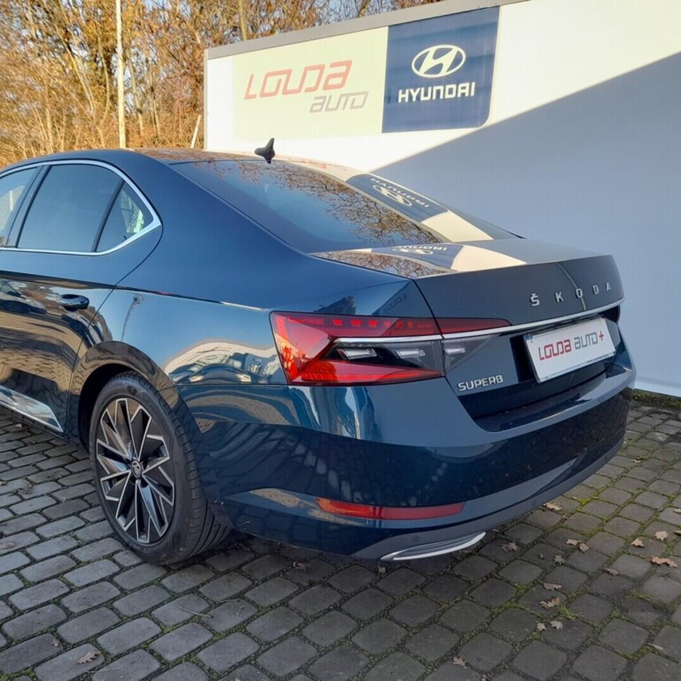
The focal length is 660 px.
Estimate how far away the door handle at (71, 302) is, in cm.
219.4
